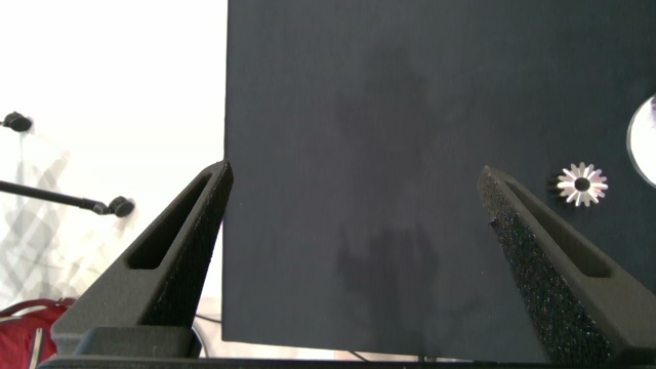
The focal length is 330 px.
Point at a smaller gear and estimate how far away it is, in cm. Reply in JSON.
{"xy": [581, 185], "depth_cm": 37.9}
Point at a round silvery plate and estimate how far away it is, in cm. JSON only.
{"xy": [641, 136], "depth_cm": 38.7}
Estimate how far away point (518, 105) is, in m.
0.424
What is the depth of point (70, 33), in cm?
156.9
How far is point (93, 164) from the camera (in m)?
1.471
